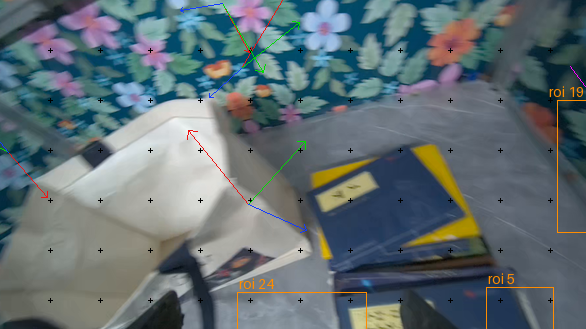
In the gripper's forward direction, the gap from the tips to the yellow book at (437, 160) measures 25.7 cm.
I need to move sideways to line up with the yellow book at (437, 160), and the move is 23.5 cm to the right.
